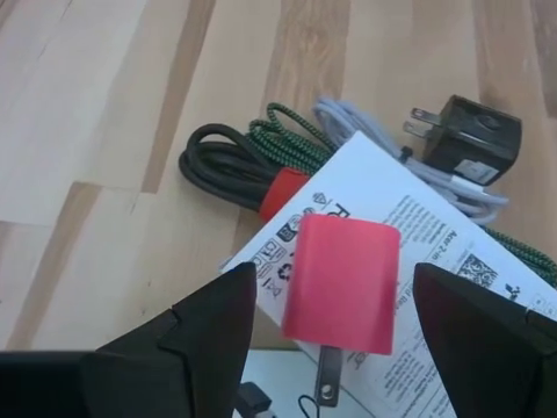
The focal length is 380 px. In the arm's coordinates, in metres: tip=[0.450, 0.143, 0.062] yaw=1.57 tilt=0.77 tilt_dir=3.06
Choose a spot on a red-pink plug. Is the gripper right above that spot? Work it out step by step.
Red-pink plug: pixel (339, 285)
Going straight down, the gripper lands at: (337, 276)
Gap right in the picture: about 0.001 m
Gap up in the picture: about -0.002 m
Picture right, in the arm's axes = (cos(yaw), sin(yaw)) = (cos(1.57), sin(1.57)) = (0.001, 1.000)
Picture up, in the arm's axes = (-sin(yaw), cos(yaw)) = (-1.000, 0.001)
Move = gap right * picture right + gap up * picture up = 0.001 * (0.001, 1.000) + (-0.002) * (-1.000, 0.001) = (0.002, 0.001) m
New position = tip + move = (0.450, 0.143) + (0.002, 0.001) = (0.452, 0.144) m
Distance to move = sqrt(0.002^2 + 0.001^2) = 0.002 m
Lined up (within 0.02 m)? 0.002 < 0.02, so yes
